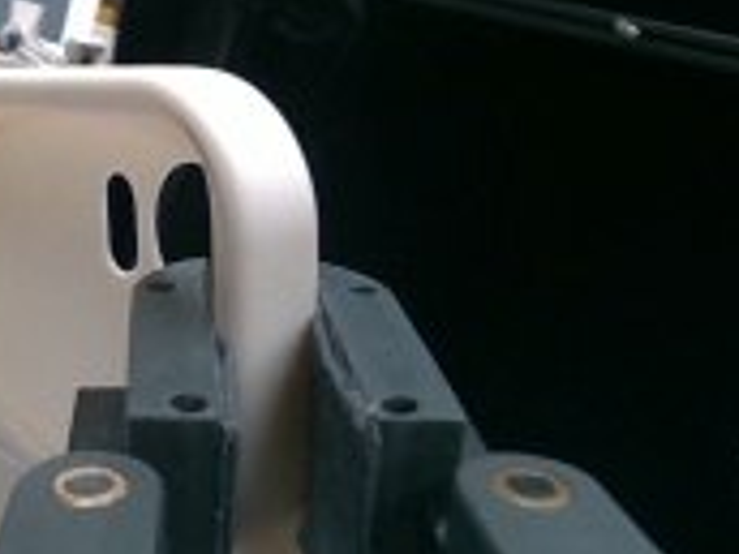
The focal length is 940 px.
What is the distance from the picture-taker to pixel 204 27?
4.989 feet

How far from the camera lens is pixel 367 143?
1.55 m

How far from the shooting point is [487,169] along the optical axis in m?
1.43

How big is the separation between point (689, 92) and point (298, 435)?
124.0 cm

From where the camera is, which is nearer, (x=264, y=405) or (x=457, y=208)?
(x=264, y=405)

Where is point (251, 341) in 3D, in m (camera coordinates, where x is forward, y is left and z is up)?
(0.096, 0.012, -0.007)

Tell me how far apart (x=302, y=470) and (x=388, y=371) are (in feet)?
0.06

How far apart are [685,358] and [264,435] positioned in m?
1.26

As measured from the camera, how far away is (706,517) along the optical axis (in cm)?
127.8

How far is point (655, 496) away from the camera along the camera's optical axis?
131.4 cm

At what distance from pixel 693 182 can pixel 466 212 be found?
31.5cm

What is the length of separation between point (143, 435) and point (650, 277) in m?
1.28

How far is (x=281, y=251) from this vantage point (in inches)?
3.80

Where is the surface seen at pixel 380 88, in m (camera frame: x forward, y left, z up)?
(1.533, -0.009, 0.303)

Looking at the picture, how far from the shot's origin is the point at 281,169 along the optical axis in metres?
0.10

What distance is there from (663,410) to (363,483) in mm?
1285

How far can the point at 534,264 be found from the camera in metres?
1.40

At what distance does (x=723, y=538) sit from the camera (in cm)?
126.4

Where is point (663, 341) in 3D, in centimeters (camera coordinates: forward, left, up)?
(129.9, -36.2, -8.3)
